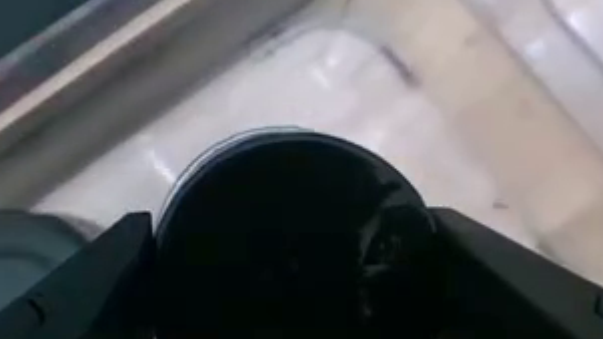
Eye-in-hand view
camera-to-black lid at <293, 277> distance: 9.5 centimetres
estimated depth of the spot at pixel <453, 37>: 22.9 centimetres
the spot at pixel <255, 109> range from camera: 21.9 centimetres
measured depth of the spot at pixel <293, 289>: 9.5 centimetres
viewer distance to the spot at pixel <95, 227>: 20.3 centimetres
